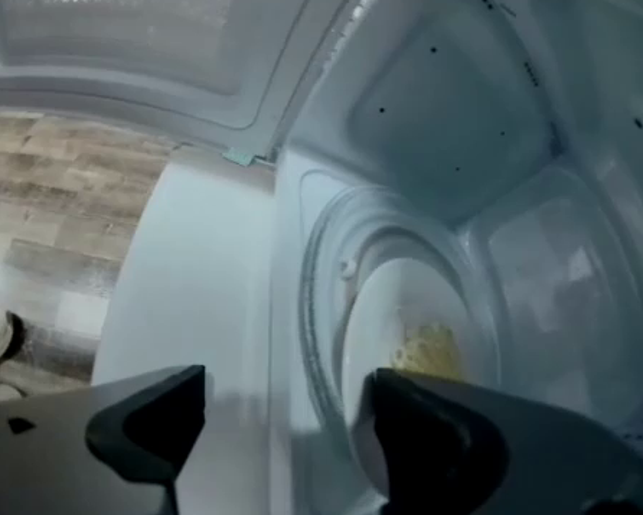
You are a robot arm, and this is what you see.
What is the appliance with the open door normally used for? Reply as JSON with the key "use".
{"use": "heating food"}
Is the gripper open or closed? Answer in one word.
Open
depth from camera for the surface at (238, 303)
5.3 in
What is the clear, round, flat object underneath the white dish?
It is a glass turntable plate.
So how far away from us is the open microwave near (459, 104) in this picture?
5.8 in
